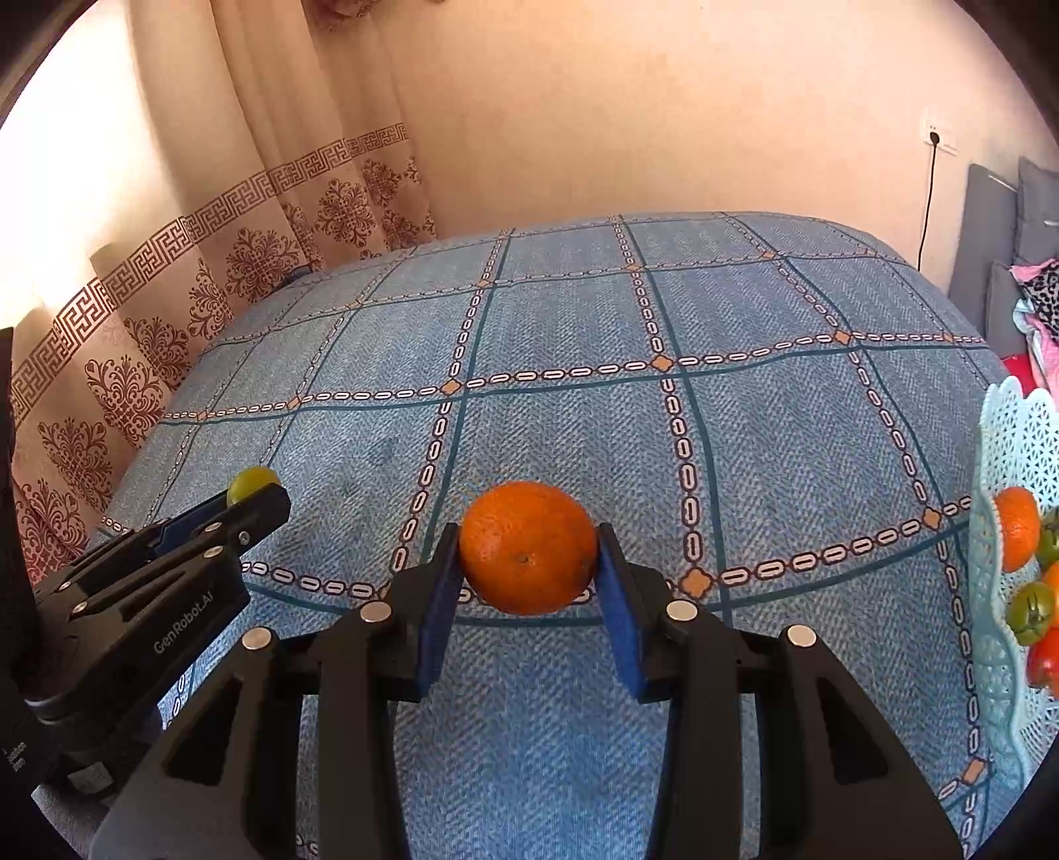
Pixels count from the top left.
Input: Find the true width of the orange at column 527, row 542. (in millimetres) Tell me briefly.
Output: Close to 37 mm.
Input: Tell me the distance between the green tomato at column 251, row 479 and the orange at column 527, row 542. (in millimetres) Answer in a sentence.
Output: They're about 135 mm apart.
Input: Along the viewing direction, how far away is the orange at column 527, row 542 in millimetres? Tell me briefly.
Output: 101 mm or so.
